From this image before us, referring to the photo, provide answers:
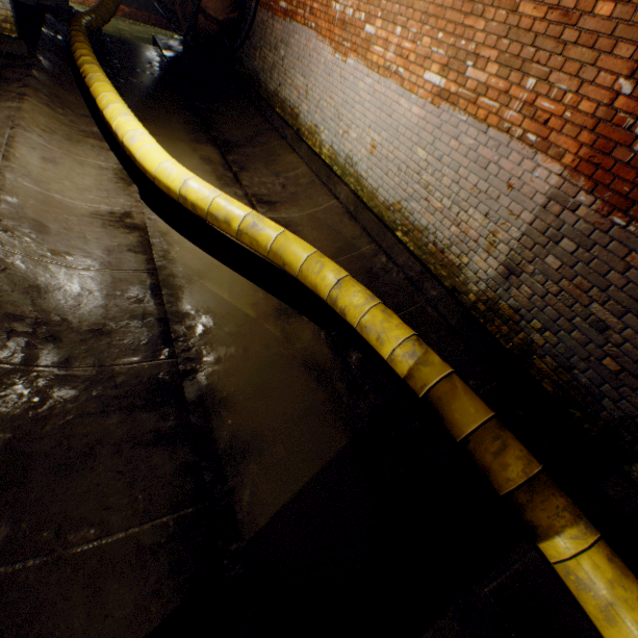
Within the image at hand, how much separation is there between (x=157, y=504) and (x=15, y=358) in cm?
144

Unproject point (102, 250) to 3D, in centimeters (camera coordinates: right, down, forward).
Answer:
(-235, -75, 363)

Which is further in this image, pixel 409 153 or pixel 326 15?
pixel 326 15

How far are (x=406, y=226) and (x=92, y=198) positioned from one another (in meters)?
4.11

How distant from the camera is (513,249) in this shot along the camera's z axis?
11.1ft

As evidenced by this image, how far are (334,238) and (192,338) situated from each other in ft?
8.90

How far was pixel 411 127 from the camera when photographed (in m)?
4.29

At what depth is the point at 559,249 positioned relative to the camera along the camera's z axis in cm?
302

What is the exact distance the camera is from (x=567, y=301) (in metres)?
3.02

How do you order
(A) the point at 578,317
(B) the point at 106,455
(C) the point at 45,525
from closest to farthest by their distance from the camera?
(C) the point at 45,525 < (B) the point at 106,455 < (A) the point at 578,317

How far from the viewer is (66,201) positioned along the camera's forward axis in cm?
392

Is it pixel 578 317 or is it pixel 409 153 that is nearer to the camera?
pixel 578 317

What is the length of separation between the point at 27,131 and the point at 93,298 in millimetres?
3094

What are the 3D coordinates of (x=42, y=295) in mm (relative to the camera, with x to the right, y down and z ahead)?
(-2363, -206, 2867)

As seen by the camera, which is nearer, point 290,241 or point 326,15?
point 290,241

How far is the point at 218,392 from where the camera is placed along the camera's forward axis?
3.03 m

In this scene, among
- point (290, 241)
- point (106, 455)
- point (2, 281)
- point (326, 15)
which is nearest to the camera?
point (106, 455)

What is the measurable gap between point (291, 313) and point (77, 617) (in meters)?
2.94

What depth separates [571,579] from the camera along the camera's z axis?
2255 mm

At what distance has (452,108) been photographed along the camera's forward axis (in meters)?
3.75

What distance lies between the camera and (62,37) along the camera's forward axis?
817cm

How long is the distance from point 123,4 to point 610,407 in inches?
1058

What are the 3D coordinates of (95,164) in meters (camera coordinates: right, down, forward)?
(-3.22, -2.22, 4.79)
